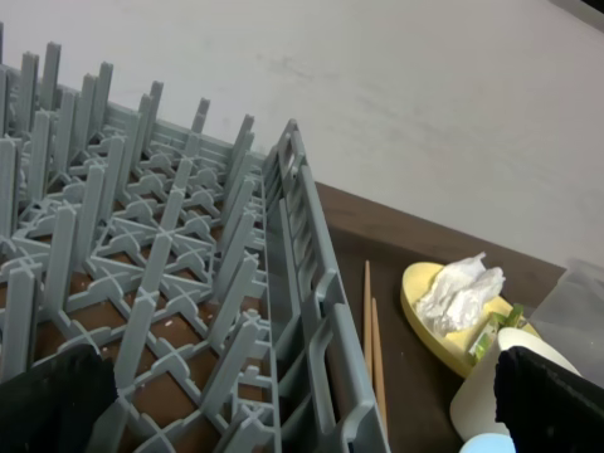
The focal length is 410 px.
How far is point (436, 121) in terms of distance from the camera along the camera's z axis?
620mm

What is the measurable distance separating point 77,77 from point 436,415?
565mm

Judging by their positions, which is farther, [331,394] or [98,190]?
[98,190]

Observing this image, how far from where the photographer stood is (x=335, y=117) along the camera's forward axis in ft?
1.959

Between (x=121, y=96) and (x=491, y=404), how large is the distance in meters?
0.545

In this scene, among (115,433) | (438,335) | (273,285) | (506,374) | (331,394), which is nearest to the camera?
(506,374)

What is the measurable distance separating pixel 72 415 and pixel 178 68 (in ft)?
1.730

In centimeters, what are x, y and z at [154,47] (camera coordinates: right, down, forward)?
(-18.9, -22.9, 51.6)

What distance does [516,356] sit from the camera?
0.294 feet

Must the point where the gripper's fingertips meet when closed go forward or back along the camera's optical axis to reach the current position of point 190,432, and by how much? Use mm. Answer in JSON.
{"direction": "forward", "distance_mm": 139}

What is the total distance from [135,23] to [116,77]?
0.073 meters

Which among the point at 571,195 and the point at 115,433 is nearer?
the point at 115,433

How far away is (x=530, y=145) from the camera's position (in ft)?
2.167

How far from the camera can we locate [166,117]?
0.564m

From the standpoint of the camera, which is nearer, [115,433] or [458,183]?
[115,433]

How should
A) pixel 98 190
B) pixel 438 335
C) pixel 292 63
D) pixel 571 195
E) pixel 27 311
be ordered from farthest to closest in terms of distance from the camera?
pixel 571 195
pixel 292 63
pixel 438 335
pixel 98 190
pixel 27 311

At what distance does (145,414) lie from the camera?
8.37 inches

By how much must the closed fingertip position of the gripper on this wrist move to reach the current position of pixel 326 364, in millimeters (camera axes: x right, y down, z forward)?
(18, 51, 157)

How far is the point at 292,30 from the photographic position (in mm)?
529

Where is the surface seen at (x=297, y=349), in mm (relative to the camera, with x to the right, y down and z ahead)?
(-3, 87, 290)

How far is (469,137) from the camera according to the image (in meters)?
0.641

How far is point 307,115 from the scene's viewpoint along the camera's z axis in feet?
1.938

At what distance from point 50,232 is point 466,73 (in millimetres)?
558

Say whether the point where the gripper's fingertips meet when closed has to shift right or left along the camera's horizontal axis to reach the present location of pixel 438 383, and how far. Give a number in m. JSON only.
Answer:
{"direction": "right", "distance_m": 0.126}

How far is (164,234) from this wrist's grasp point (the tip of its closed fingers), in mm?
158

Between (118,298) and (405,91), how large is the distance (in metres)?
0.482

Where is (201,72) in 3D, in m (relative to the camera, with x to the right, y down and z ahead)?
(-0.133, -0.205, 0.540)
